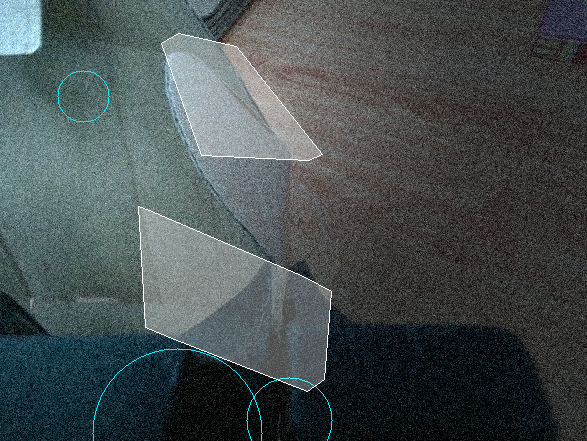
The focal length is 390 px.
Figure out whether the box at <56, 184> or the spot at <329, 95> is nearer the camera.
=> The closer one is the box at <56, 184>.
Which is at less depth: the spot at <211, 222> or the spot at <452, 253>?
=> The closer one is the spot at <211, 222>.
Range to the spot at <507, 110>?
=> Approximately 30.6 cm.
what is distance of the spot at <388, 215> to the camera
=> 28.8 cm.
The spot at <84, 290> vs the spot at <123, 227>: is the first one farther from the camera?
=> yes
